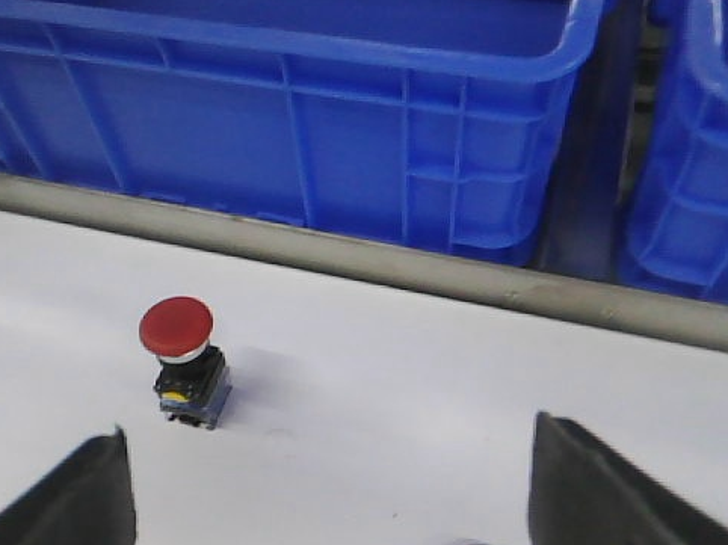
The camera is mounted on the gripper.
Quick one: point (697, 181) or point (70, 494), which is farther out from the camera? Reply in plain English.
Looking at point (70, 494) and point (697, 181), the one further back is point (697, 181).

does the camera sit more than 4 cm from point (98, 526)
yes

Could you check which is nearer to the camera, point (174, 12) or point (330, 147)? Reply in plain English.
Of point (174, 12) and point (330, 147), nearest the camera position is point (330, 147).

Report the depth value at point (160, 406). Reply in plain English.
Point (160, 406) appears at a camera distance of 41.5 cm.

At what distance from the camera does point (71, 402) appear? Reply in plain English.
The z-distance from the camera to point (71, 402) is 43.5 cm.

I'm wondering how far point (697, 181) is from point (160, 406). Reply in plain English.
The distance of point (160, 406) from point (697, 181) is about 30.4 cm.

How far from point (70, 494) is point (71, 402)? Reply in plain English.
Measured in 3D, the distance from point (71, 402) to point (70, 494) is 37.5 cm.

